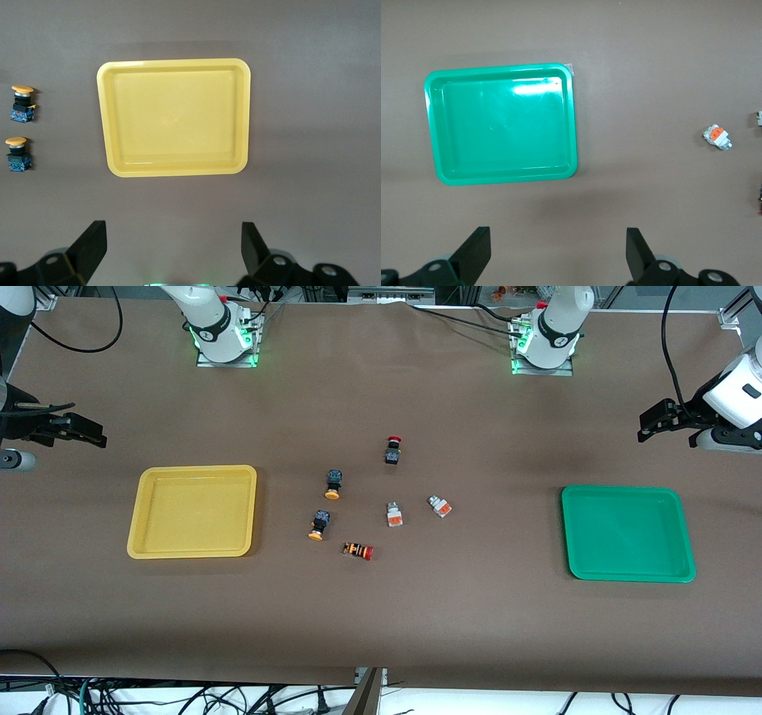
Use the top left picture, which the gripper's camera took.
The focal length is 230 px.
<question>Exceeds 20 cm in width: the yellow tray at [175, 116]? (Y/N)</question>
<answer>Y</answer>
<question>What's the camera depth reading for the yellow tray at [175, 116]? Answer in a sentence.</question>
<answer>The depth at the yellow tray at [175, 116] is 54.4 cm.</answer>
